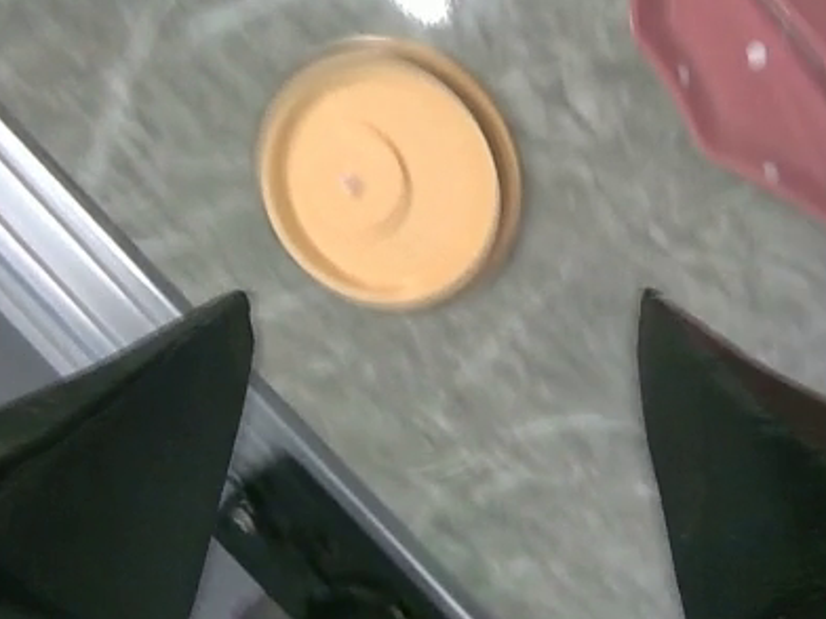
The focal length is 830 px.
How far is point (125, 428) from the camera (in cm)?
9.6
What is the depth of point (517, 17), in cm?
31.5
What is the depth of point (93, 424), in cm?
8.8
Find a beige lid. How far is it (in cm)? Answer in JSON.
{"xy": [390, 194], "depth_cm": 34.0}
